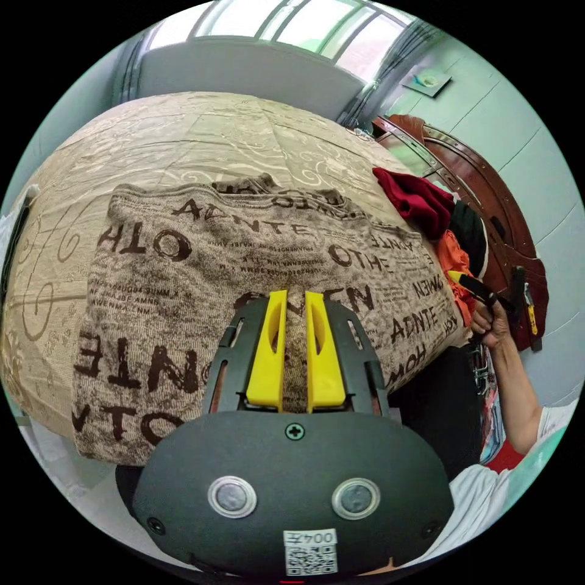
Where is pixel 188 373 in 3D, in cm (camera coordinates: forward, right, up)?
(11.2, -8.4, -5.8)

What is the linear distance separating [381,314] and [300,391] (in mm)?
144

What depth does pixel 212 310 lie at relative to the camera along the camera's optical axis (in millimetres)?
145

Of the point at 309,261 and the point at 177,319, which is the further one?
the point at 309,261

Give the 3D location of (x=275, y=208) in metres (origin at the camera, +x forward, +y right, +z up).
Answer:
(0.241, -0.032, 0.138)

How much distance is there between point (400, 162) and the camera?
105.2 cm

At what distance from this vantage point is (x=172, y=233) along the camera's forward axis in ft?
0.481

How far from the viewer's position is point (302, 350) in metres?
0.149

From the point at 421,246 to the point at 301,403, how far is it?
494 millimetres

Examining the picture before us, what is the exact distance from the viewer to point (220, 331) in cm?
14.2

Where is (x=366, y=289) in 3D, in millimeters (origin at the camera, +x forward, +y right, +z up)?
(222, 95, 13)

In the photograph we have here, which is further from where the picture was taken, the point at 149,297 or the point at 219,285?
the point at 219,285

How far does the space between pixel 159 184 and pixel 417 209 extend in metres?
0.729

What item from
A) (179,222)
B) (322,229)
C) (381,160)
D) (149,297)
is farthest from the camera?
(381,160)

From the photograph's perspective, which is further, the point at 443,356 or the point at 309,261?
the point at 443,356

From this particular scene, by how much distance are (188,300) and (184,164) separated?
0.992 feet

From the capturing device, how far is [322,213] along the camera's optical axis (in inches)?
11.00

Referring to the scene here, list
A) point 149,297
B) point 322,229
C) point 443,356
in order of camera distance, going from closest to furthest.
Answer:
point 149,297
point 322,229
point 443,356

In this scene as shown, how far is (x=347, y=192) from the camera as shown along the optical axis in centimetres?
42.4

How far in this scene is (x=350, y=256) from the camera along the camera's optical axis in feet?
0.792

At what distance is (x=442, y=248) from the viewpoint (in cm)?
55.2

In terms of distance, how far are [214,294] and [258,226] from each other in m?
0.110

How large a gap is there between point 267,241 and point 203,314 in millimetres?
110
